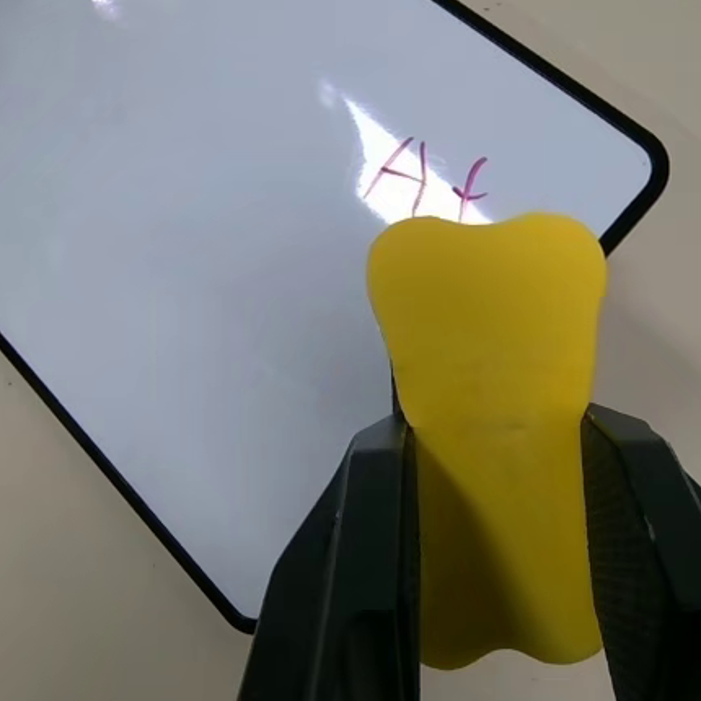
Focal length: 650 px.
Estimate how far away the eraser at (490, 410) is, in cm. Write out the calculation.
True span ≈ 6.4 cm
Endpoints: (485, 223), (498, 649)
Span in pixels = √((498 - 485)² + (649 - 223)²) = 426 px
Depth = focal length · true span / span in pixels = 650 · 6.4 / 426 = 9.8 cm
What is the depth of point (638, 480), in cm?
7.3
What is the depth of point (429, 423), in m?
0.095
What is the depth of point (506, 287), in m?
0.097
